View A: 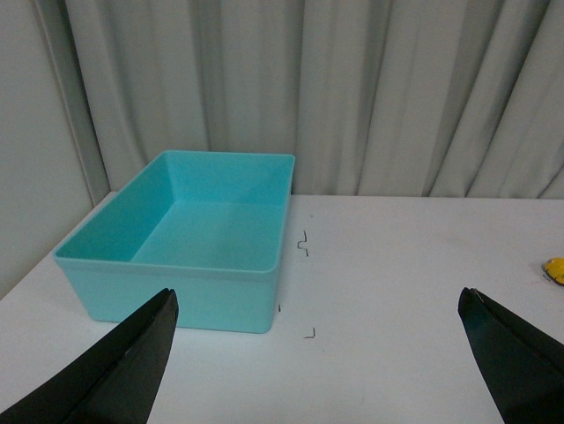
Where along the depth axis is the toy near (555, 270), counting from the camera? 49.4 cm from the camera.
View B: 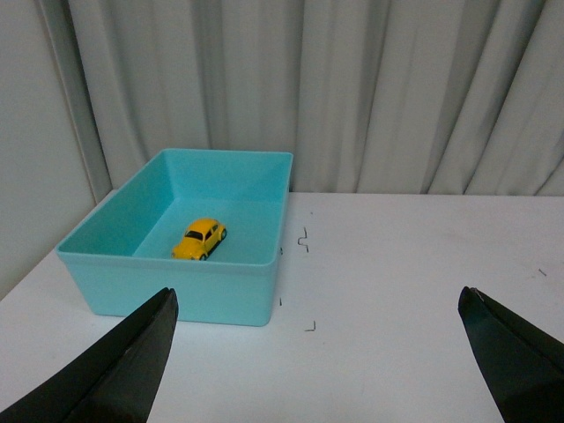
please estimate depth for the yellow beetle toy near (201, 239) Around 49.3 cm.
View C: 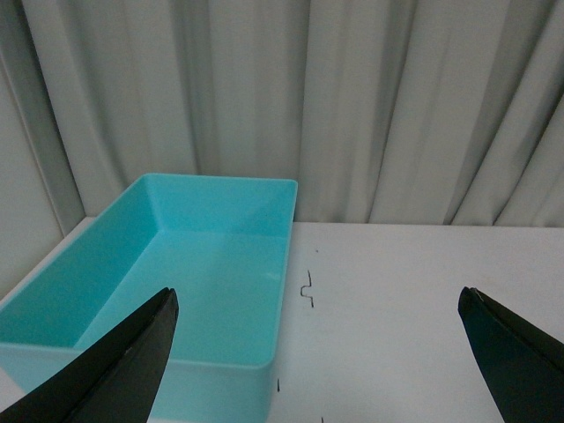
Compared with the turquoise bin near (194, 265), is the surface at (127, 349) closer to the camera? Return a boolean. true
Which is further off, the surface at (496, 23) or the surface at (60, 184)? The surface at (60, 184), I'd say.
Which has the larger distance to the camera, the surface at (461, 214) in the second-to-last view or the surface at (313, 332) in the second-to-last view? the surface at (461, 214) in the second-to-last view
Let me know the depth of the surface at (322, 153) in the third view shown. 50.1 cm, roughly.
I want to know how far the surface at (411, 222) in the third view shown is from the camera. 57.6 cm or so.
